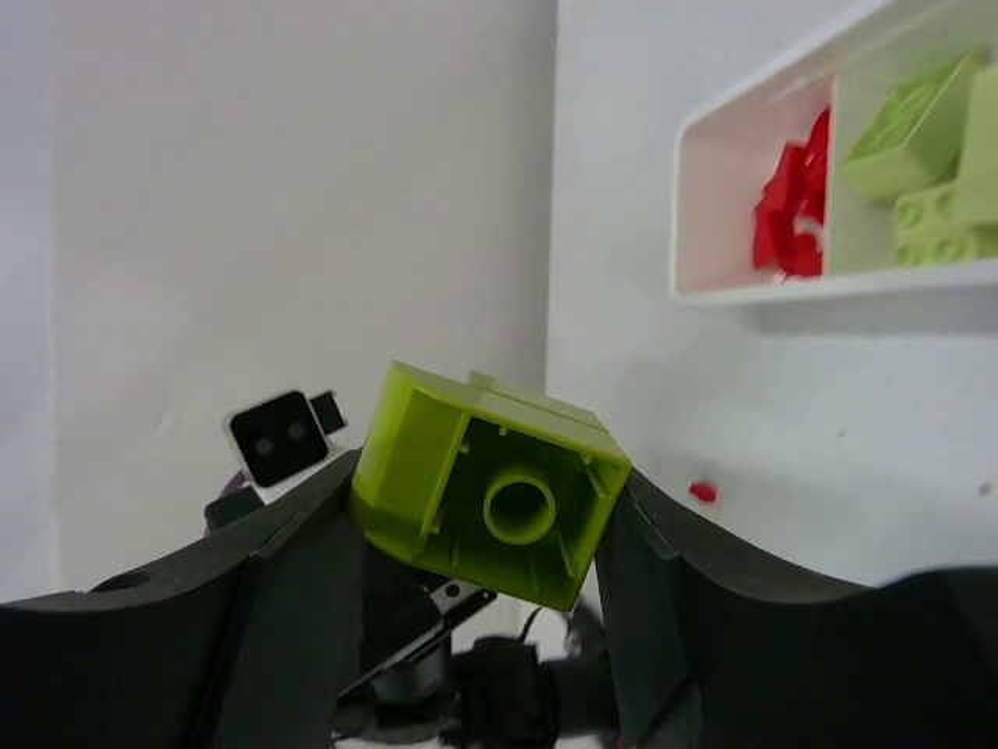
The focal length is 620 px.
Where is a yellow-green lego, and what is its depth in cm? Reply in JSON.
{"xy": [490, 479], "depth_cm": 11.5}
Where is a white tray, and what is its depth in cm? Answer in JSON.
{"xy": [847, 69], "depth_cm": 23.6}
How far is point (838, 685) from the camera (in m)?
0.044
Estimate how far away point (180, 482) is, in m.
0.711
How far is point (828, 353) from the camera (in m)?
0.299
